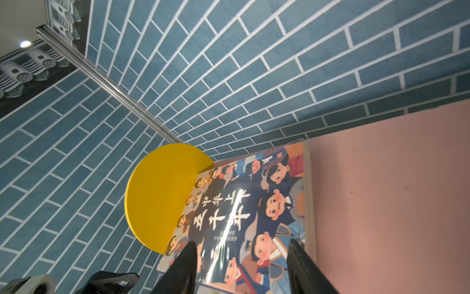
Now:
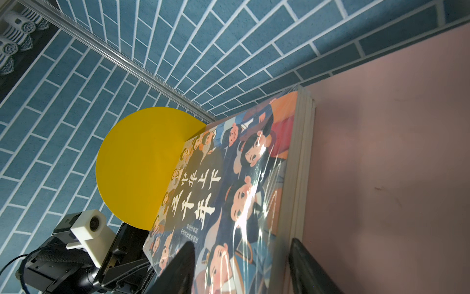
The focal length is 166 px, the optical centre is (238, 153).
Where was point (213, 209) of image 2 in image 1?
[248, 214]
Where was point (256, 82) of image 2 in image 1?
[249, 134]
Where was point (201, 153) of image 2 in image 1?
[223, 180]
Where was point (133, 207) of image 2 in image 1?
[150, 227]
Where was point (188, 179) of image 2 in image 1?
[211, 200]
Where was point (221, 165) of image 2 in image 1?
[249, 186]
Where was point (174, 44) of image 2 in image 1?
[185, 97]
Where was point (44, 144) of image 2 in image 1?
[26, 168]
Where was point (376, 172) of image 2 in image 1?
[349, 184]
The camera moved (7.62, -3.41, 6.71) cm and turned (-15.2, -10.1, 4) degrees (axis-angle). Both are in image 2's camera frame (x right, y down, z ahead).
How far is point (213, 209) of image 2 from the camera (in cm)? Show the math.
Same point in image 1: (248, 214)
Lens distortion: small
Corrected for the turn = (248, 214) rotated by (15.2, 10.1, -4) degrees = (279, 167)
Shift in x = 279 - 213 = 66 px
Pixels from centre = 279 - 238 = 41 px
Depth = (focal length * move right - pixels from centre * move ahead) / shift = (166 * 7.62 - 41 * 6.71) / 66 = (1264.92 - 275.11) / 66 = 989.81 / 66 = 15.0 cm
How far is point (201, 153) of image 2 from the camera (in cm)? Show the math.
Same point in image 1: (223, 180)
Lens distortion: small
Corrected for the turn = (223, 180) rotated by (15.2, 10.1, -4) degrees = (253, 136)
Shift in x = 253 - 201 = 52 px
Pixels from centre = 253 - 238 = 15 px
Depth = (focal length * move right - pixels from centre * move ahead) / shift = (166 * 7.62 - 15 * 6.71) / 52 = (1264.92 - 100.65) / 52 = 1164.27 / 52 = 22.4 cm
